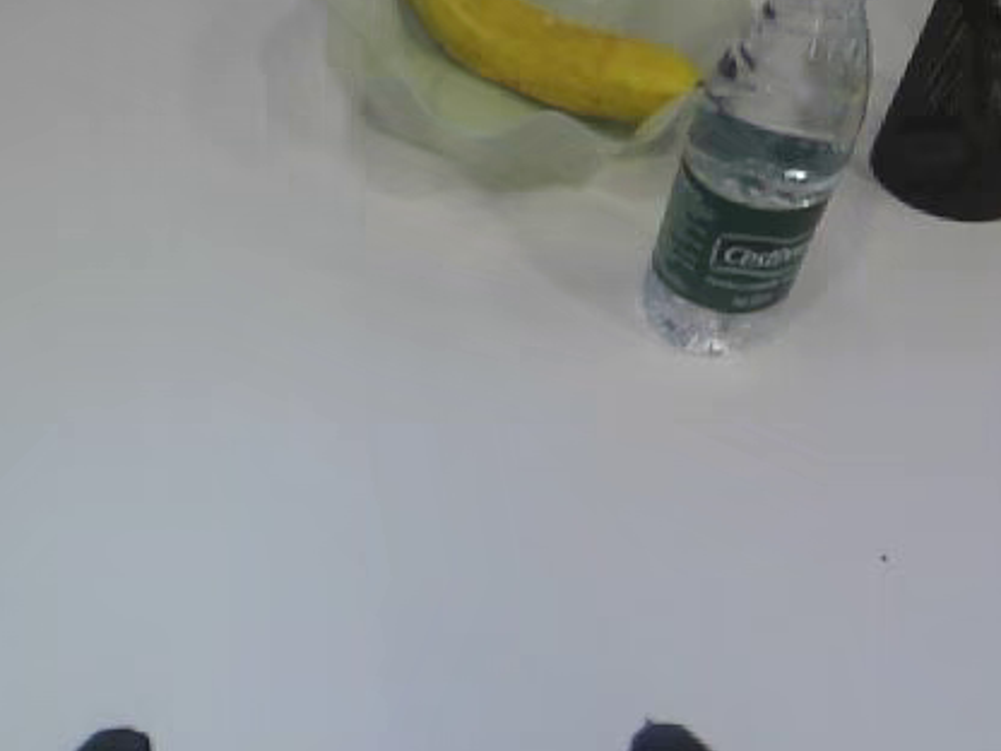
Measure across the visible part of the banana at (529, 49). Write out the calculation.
True size ≈ 4.4 cm
Edge pixels: (513, 87), (546, 12)
Apparent size = √((546 - 513)² + (87 - 12)²) = 82 px
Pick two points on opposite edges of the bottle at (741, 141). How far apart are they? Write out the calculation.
True size ≈ 5.8 cm
Edge pixels: (689, 124), (837, 174)
Apparent size = √((837 - 689)² + (174 - 124)²) = 156 px
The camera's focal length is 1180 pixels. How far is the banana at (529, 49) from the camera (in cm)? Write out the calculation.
Depth = focal length · true size / apparent size = 1180 · 4.4 / 82 = 63.3 cm
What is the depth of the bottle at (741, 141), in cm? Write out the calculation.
Depth = focal length · true size / apparent size = 1180 · 5.8 / 156 = 43.9 cm
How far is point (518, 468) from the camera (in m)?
0.479
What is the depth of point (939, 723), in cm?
41.3
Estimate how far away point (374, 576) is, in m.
0.445
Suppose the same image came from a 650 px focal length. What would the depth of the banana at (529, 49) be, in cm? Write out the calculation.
Depth = focal length · true size / apparent size = 650 · 4.4 / 82 = 34.9 cm
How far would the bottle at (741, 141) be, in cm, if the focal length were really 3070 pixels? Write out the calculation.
Depth = focal length · true size / apparent size = 3070 · 5.8 / 156 = 114.1 cm
